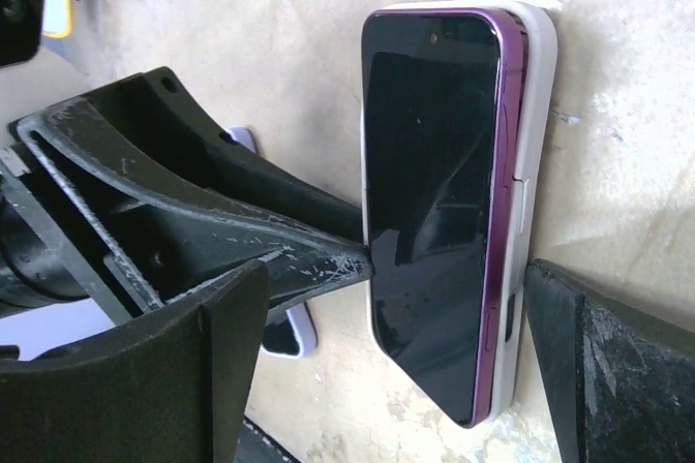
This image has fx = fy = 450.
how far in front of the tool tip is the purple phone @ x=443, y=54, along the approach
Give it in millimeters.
about 35mm
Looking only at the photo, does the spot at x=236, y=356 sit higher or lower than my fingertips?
lower
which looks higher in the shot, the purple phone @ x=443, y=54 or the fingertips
the purple phone @ x=443, y=54
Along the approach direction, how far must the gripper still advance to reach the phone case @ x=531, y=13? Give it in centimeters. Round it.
about 3cm
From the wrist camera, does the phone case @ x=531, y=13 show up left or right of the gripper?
right
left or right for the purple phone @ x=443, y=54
right
